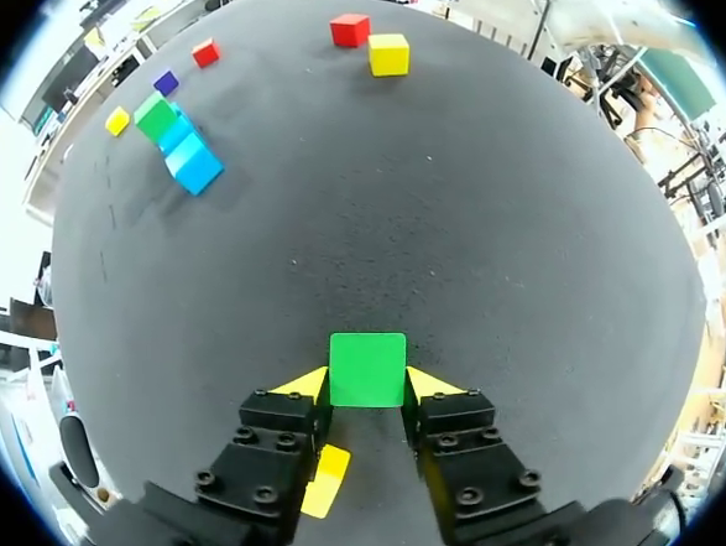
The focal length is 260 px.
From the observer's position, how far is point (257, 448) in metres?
0.059

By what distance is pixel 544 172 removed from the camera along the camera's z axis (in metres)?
0.139

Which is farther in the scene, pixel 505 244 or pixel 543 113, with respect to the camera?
pixel 543 113

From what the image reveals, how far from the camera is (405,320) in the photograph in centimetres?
12.8

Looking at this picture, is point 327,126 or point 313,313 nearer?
point 313,313

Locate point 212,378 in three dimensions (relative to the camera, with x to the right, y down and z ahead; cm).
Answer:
(-9.1, 6.3, 12.8)

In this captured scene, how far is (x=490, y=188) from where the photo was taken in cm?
13.9

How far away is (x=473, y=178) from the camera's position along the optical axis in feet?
0.466

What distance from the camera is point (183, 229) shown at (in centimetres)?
15.4

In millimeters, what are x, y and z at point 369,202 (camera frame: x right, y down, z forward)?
(3, -40, 144)

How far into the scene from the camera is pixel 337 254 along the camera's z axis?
0.455ft

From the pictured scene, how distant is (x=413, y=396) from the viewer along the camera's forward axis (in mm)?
83

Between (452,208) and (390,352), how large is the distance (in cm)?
8.9

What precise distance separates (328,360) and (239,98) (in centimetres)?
23.8

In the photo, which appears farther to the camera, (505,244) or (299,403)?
(505,244)

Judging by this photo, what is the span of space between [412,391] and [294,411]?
0.042 m

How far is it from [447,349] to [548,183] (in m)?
0.131
